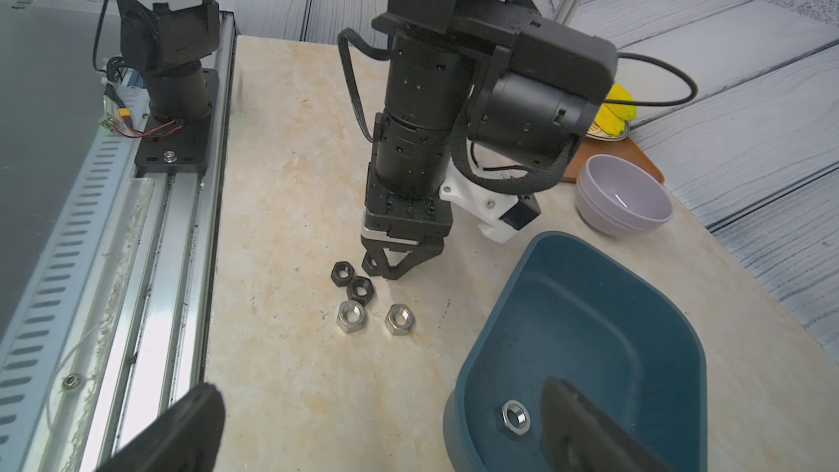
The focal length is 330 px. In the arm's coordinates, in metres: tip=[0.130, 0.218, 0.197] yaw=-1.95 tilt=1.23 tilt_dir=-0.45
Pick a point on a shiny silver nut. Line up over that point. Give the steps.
Shiny silver nut: at (514, 416)
Where the gripper would land: below the picture
Gap right in the picture ≈ 0.145 m
Gap up in the picture ≈ 0.039 m
Picture right, in the arm's axes = (cos(yaw), sin(yaw)) = (cos(-1.95), sin(-1.95)) = (-0.370, -0.929)
Picture up, in the arm's axes = (-sin(yaw), cos(yaw)) = (0.929, -0.370)
Move = gap right × picture right + gap up × picture up = 0.145 × (-0.370, -0.929) + 0.039 × (0.929, -0.370) = (-0.017, -0.149) m
Goal = tip + move = (0.130, 0.218) + (-0.017, -0.149) = (0.113, 0.069) m
Distance to move = √((-0.017)² + (-0.149)²) = 0.150 m
Lined up already (within 0.02 m)? 0.150 ≥ 0.02, so no
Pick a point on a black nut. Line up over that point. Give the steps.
Black nut: at (361, 283)
Where the gripper would land: below the picture
Gap right in the picture ≈ 0.013 m
Gap up in the picture ≈ 0.137 m
Picture right, in the arm's axes = (cos(yaw), sin(yaw)) = (cos(-1.95), sin(-1.95)) = (-0.370, -0.929)
Picture up, in the arm's axes = (-sin(yaw), cos(yaw)) = (0.929, -0.370)
Move = gap right × picture right + gap up × picture up = 0.013 × (-0.370, -0.929) + 0.137 × (0.929, -0.370) = (0.122, -0.063) m
Goal = tip + move = (0.130, 0.218) + (0.122, -0.063) = (0.252, 0.155) m
Distance to move = √(0.122² + (-0.063)²) = 0.137 m
Lined up already (within 0.02 m)? 0.137 ≥ 0.02, so no
